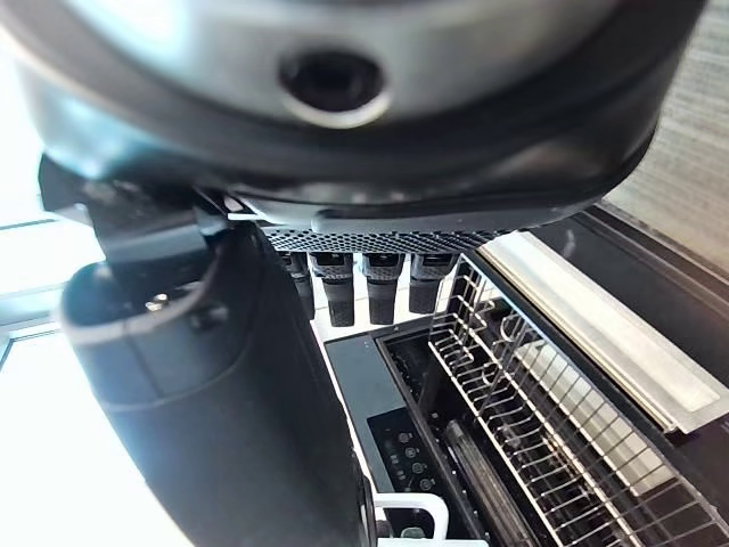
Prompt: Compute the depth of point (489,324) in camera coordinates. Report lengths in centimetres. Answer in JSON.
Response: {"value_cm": 68.0}

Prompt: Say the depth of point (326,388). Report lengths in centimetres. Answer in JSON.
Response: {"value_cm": 7.4}

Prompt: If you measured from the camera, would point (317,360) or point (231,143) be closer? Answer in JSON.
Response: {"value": "point (231,143)"}

